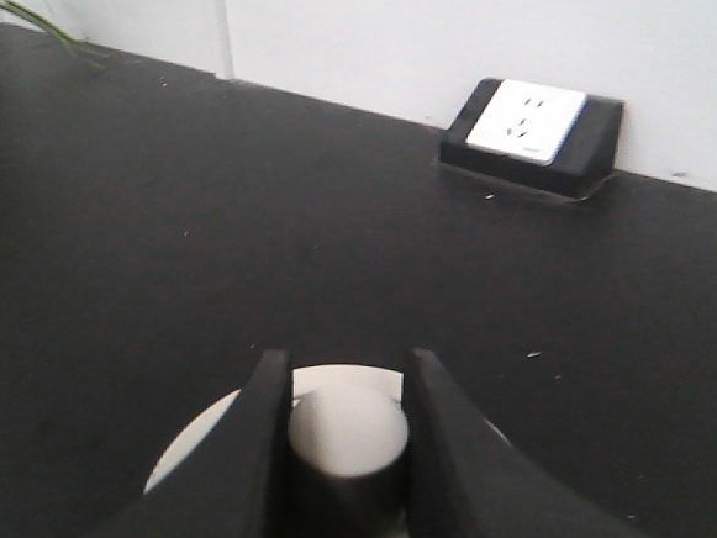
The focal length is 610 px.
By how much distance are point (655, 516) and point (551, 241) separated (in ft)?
0.809

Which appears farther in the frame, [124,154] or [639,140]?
[124,154]

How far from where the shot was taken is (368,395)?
0.118 metres

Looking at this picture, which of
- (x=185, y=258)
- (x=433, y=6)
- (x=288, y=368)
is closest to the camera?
(x=288, y=368)

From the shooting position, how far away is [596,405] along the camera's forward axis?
0.340 metres

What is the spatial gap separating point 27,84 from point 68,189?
41.7 cm

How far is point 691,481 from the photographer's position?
297mm

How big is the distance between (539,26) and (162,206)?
0.399 meters

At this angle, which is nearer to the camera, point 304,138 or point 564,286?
point 564,286

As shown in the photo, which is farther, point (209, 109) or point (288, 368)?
point (209, 109)

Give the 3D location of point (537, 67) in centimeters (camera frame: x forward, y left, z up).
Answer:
(60.6, -17.9, 20.2)

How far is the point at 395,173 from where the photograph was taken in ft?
1.990

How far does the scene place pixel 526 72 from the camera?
24.25 inches

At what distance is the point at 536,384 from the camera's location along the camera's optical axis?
35.4 cm

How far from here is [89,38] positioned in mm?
1110

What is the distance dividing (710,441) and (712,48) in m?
0.348

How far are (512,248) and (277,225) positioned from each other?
0.196 metres

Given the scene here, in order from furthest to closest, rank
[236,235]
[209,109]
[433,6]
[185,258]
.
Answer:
[209,109], [433,6], [236,235], [185,258]

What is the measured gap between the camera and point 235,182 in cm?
59.5

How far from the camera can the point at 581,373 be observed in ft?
1.184

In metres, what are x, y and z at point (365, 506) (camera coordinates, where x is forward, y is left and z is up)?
(0.103, -0.001, -0.039)

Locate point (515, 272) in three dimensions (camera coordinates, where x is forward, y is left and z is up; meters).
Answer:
(0.451, -0.115, -0.002)

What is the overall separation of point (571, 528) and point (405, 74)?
2.276ft
